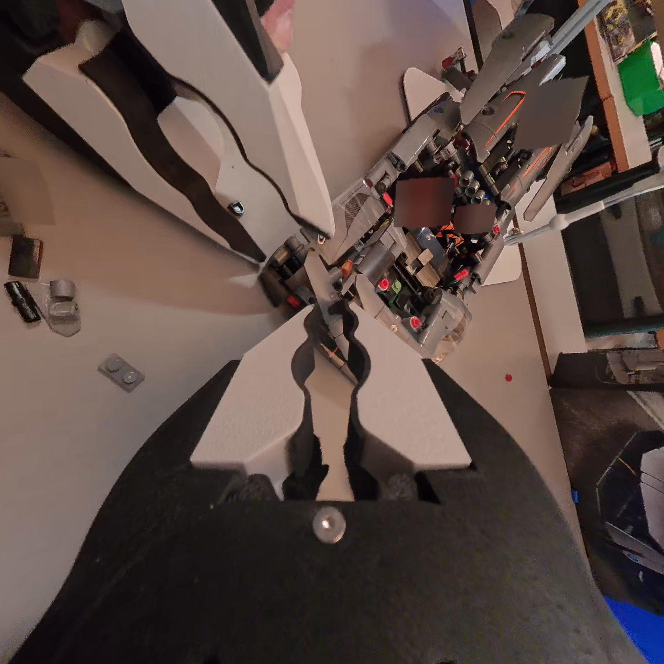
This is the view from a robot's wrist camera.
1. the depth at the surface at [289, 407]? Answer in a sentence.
The camera depth at the surface at [289, 407] is 7.6 cm.
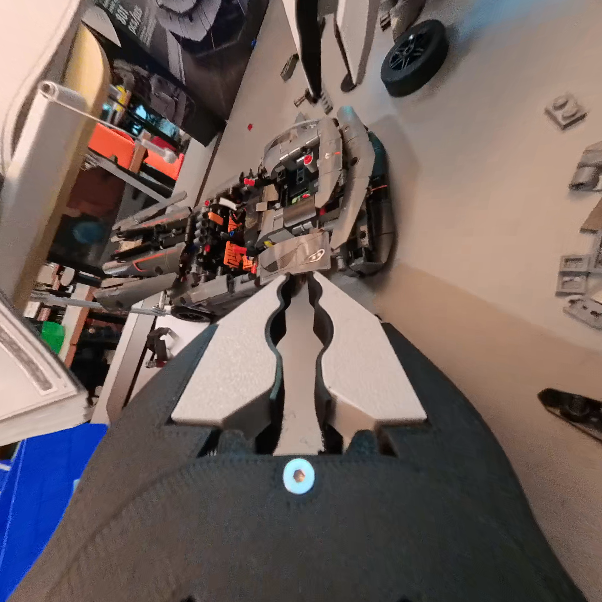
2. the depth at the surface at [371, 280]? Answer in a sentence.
The camera depth at the surface at [371, 280] is 16.8 cm.
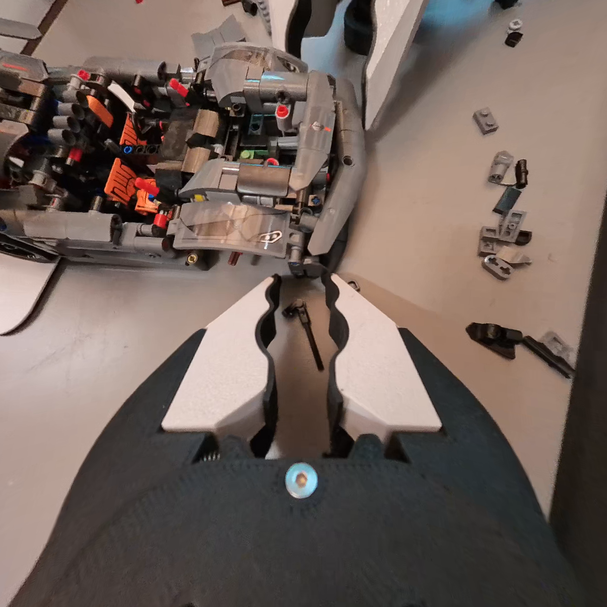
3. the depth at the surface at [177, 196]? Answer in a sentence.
The camera depth at the surface at [177, 196] is 13.1 cm.
